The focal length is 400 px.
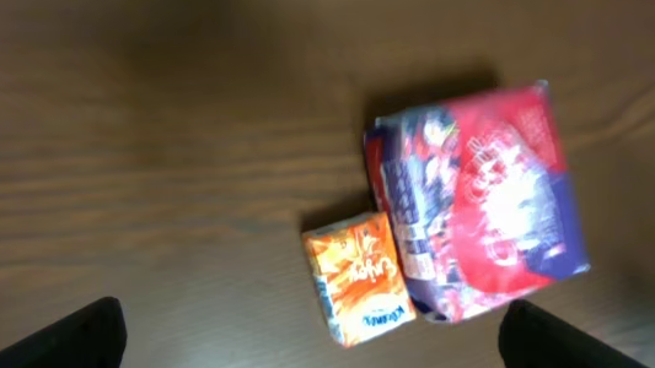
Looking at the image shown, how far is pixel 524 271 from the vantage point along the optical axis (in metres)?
0.248

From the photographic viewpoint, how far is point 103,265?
0.229 meters

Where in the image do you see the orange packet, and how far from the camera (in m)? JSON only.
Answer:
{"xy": [359, 277], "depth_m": 0.246}

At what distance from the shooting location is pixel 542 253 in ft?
0.827

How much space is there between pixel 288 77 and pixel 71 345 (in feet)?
0.721

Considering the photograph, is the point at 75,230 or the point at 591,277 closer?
the point at 75,230

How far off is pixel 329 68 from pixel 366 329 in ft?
0.574

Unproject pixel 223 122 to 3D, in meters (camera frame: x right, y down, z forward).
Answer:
(-0.068, -0.040, 0.254)

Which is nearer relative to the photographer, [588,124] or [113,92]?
[113,92]

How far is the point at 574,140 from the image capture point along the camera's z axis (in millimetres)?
343

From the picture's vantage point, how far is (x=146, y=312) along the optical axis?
235 mm

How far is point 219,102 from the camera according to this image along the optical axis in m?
0.254

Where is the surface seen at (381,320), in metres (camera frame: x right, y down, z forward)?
(0.033, 0.085, 0.250)

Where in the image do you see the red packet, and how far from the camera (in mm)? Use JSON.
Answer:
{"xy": [478, 198], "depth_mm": 239}

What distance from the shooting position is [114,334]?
3.75 inches

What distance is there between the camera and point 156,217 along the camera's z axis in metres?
0.239

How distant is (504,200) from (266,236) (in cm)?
14.8

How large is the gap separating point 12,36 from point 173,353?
0.209 m

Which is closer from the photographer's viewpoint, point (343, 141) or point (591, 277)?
point (343, 141)
